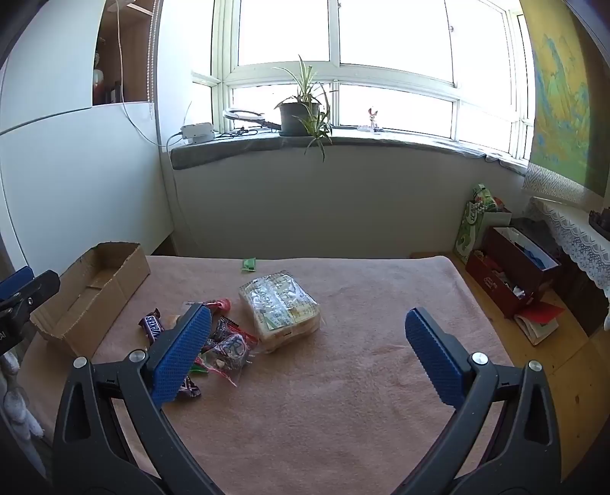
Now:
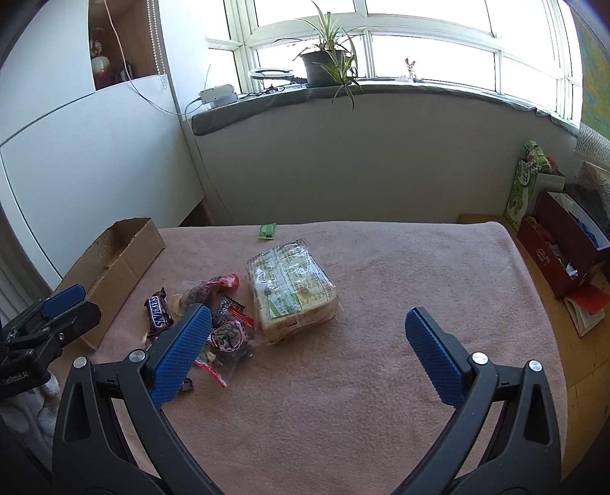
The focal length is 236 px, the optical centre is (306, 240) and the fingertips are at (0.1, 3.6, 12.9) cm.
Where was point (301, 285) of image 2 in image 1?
[293, 304]
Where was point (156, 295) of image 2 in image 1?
[151, 315]
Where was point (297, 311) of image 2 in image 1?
[291, 324]
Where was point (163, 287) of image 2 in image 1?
[156, 308]
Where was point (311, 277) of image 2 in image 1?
[299, 298]
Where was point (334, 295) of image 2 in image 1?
[318, 311]
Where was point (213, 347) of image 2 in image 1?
[221, 354]
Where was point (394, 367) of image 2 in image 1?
[368, 363]
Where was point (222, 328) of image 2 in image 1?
[226, 340]
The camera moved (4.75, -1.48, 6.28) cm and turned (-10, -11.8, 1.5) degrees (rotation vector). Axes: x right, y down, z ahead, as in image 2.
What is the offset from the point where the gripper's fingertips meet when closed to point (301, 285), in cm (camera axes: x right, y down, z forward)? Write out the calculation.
In image 1: (293, 304)
Lens distortion: small
Corrected for the turn = (293, 304) rotated by (10, 11.8, -1.5) degrees = (343, 261)
Shift in x = 343 − 301 = 42 px
Pixels from centre = 343 − 306 = 37 px
Depth = (focal length × move right − pixels from centre × move ahead) ÷ shift = (236 × 4.75 − 37 × 6.28) ÷ 42 = (1121 − 232.36) ÷ 42 = 888.64 ÷ 42 = 21.2 cm
Right of the camera = (x − centre x) × depth ÷ focal length = (301 − 306) × 21.2 ÷ 236 = -0.4 cm
Down from the camera = (y − centre y) × depth ÷ focal length = (285 − 240) × 21.2 ÷ 236 = 4.0 cm
From the fingertips = (right, down, depth) − fingertips = (-0.4, 4.0, 21.2) − (0.1, 3.6, 12.9) = (-0.5, 0.4, 8.3) cm
Would the fingertips close on that exact spot? no
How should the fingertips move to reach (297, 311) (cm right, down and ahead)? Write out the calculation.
In image 1: (291, 324)
Lens distortion: small
Corrected for the turn = (291, 324) rotated by (10, 11.8, -1.5) degrees = (341, 280)
Shift in x = 341 − 297 = 44 px
Pixels from centre = 341 − 306 = 35 px
Depth = (focal length × move right − pixels from centre × move ahead) ÷ shift = (236 × 4.75 − 35 × 6.28) ÷ 44 = (1121 − 219.8) ÷ 44 = 901.2 ÷ 44 = 20.5 cm
Right of the camera ≈ -0.7 cm
Down from the camera ≈ 6.4 cm
From the fingertips = (right, down, depth) − fingertips = (-0.7, 6.4, 20.5) − (0.1, 3.6, 12.9) = (-0.8, 2.8, 7.6) cm
Would the fingertips close on that exact spot? no
